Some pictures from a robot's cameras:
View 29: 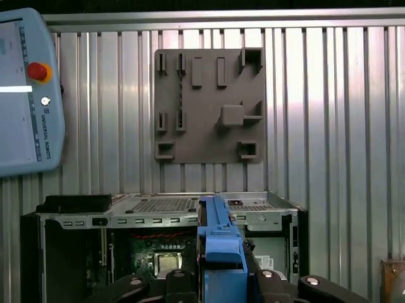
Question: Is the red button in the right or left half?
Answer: left

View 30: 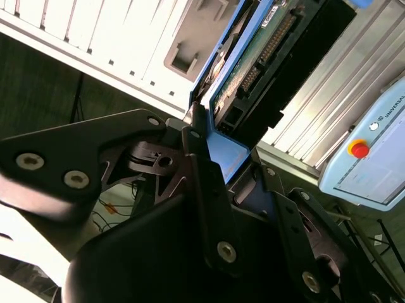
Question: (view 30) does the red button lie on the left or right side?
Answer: right

